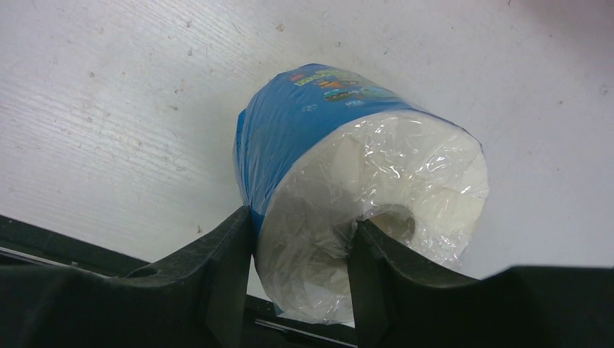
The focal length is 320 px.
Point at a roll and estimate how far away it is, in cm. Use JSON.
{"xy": [348, 157], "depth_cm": 11.0}
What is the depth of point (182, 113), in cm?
21.0
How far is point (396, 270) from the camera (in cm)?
7.2
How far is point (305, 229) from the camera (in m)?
0.12
